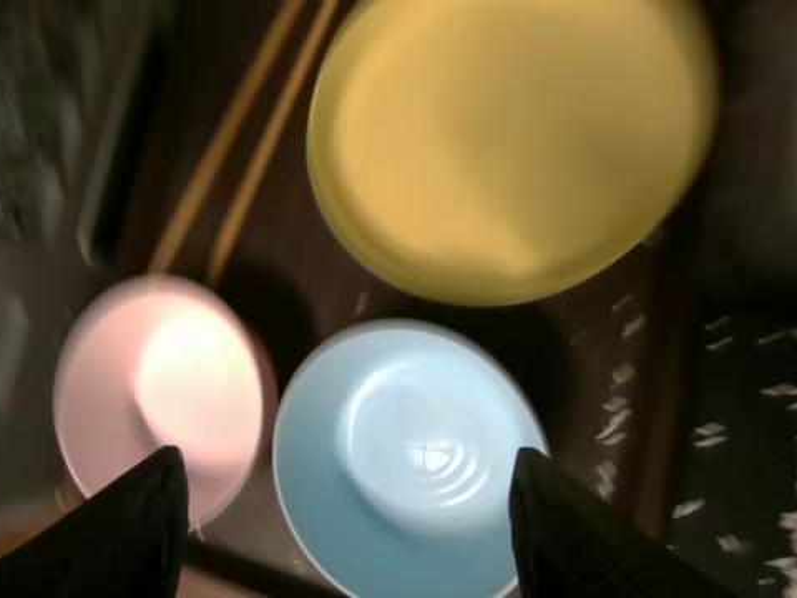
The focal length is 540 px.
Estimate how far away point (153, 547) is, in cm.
9.0
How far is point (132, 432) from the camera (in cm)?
31.2
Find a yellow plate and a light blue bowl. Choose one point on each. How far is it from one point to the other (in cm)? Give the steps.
Yellow plate: pixel (510, 127), depth ≈ 27.8 cm
Light blue bowl: pixel (407, 422), depth ≈ 27.1 cm
Offset across the image ≈ 16.1 cm
Depth offset = 27.8 - 27.1 = 0.7 cm
Distance = √(offset across the image² + depth offset²) = √(16.1² + 0.7²) = 16.1 cm
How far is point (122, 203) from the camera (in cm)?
33.0
